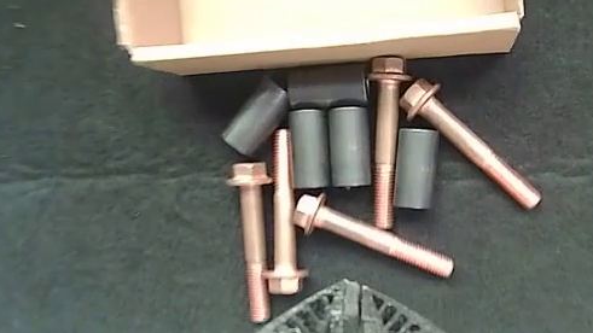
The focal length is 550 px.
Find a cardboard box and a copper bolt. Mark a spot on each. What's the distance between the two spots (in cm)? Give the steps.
Cardboard box: pixel (205, 1), depth: about 25.7 cm
Copper bolt: pixel (418, 100), depth: about 23.6 cm
Gap across the image: about 11.0 cm
Depth gap = 25.7 - 23.6 = 2.1 cm
Distance = sqrt(gap across the image^2 + depth gap^2) = sqrt(11.0^2 + 2.1^2) = 11.2 cm
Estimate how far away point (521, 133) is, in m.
0.24
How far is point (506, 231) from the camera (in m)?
0.25
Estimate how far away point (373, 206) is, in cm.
25.3
